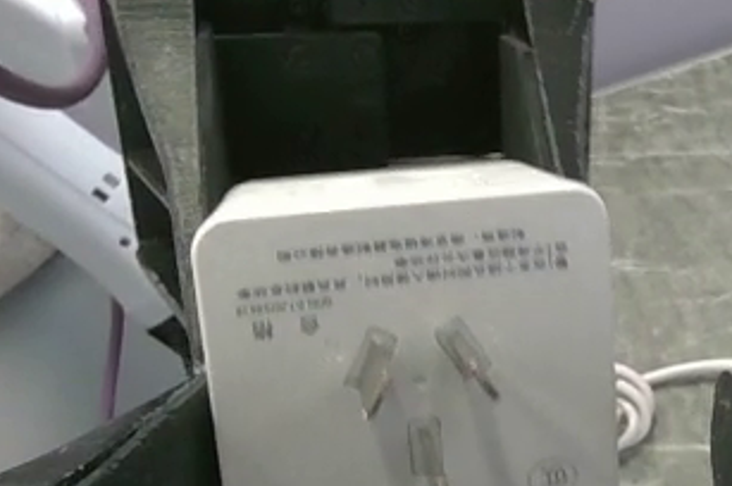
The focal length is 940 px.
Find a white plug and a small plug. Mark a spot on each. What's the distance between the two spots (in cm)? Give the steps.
White plug: at (411, 322), depth ≈ 13.4 cm
Small plug: at (458, 341), depth ≈ 13.5 cm
Offset across the image ≈ 0.7 cm
Depth offset = 13.5 - 13.4 = 0.1 cm
Total distance = √(offset across the image² + depth offset²) = √(0.7² + 0.1²) = 0.7 cm
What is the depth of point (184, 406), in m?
0.131
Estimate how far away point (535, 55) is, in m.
0.188
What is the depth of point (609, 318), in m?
0.140
